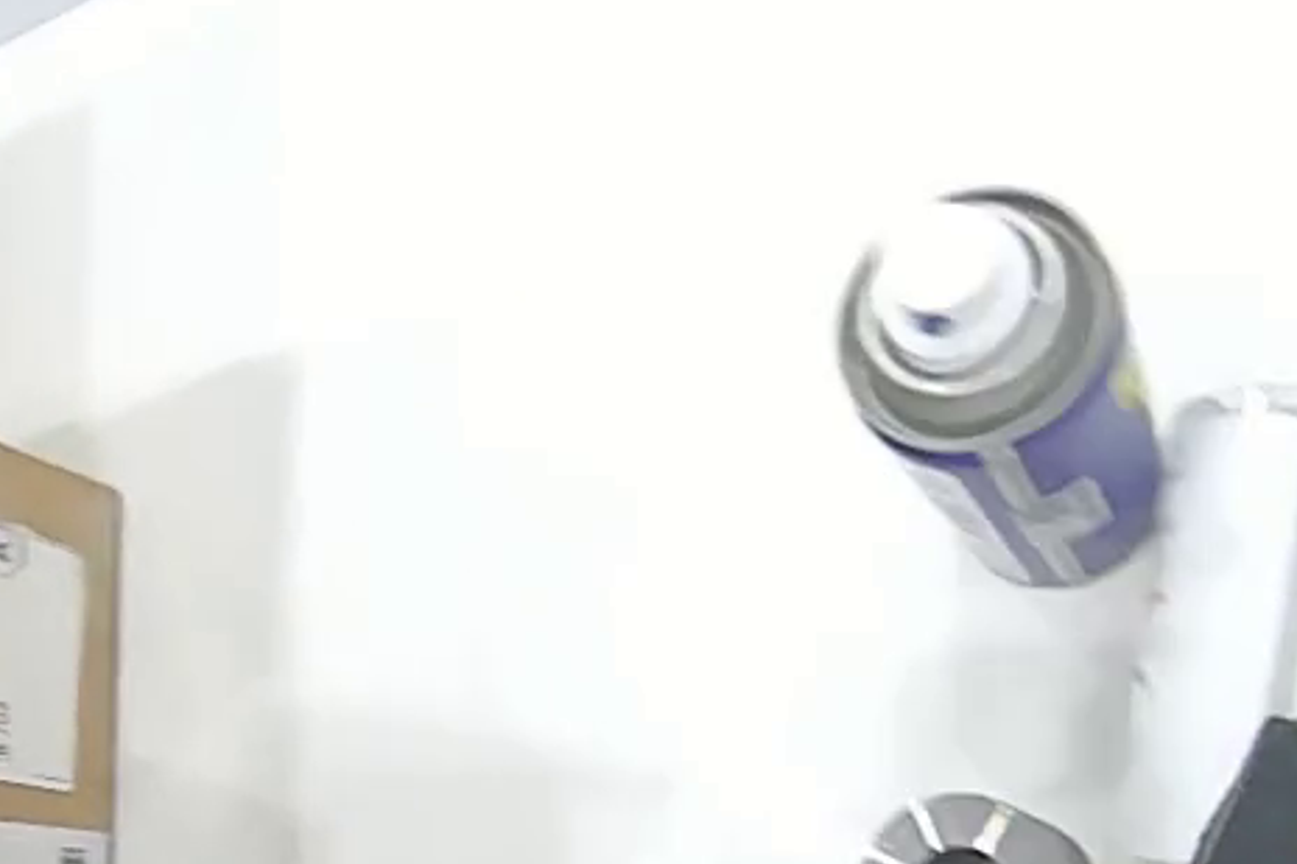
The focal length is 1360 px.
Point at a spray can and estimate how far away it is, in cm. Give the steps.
Location: (1013, 398)
Edge pixels: (867, 427), (1136, 361)
Apparent size = √((1136 - 867)² + (427 - 361)²) = 277 px
Real size ≈ 4.4 cm
Depth = focal length × real size / apparent size = 1360 × 4.4 / 277 = 21.6 cm
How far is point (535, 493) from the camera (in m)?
0.36
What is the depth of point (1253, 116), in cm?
28.7
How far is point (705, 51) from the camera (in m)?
0.35
